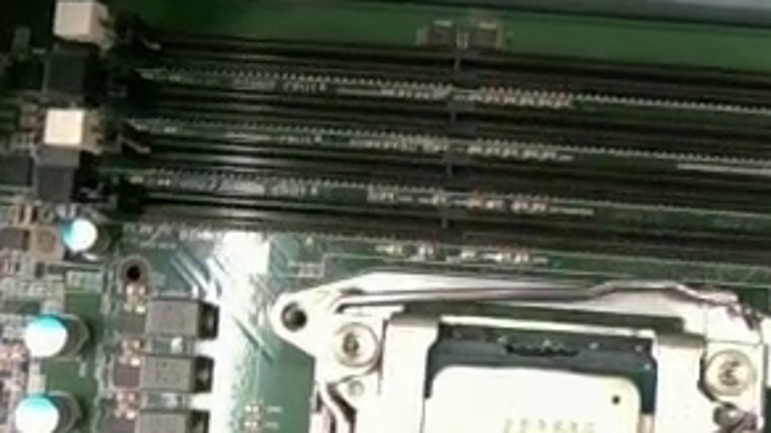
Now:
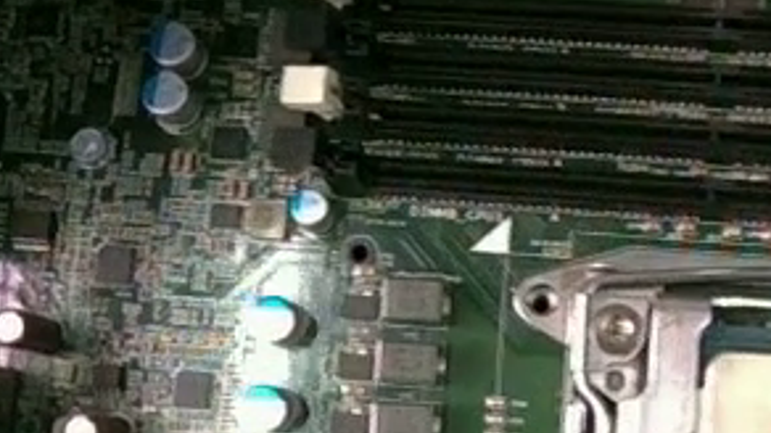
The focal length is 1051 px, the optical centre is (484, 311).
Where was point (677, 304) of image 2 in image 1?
[408, 323]
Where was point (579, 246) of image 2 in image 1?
[331, 267]
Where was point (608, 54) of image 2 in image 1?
[359, 91]
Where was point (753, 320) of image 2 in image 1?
[482, 336]
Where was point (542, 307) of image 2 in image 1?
[295, 323]
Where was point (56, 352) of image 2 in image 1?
out of view
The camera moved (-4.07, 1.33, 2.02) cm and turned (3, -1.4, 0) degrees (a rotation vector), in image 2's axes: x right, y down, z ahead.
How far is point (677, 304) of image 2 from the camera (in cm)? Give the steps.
Same point in image 1: (408, 323)
Lens distortion: small
Without the rotation = (408, 323) rotated by (-3, 1.4, 0) degrees = (434, 378)
Shift in x = 434 - 677 = -243 px
Pixels from centre = 434 - 484 = -50 px
Depth = (focal length * move right - pixels from centre * move ahead) / shift = (1051 * (-4.07) - (-50) * 2.02) / (-243) = (-4277.57 - (-101)) / (-243) = -4176.57 / (-243) = 17.2 cm
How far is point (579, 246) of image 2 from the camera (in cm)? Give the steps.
Same point in image 1: (331, 267)
Lens distortion: small
Without the rotation = (331, 267) rotated by (-3, 1.4, 0) degrees = (357, 322)
Shift in x = 357 - 579 = -222 px
Pixels from centre = 357 - 484 = -127 px
Depth = (focal length * move right - pixels from centre * move ahead) / shift = (1051 * (-4.07) - (-127) * 2.02) / (-222) = (-4277.57 - (-256.54)) / (-222) = -4021.03 / (-222) = 18.1 cm
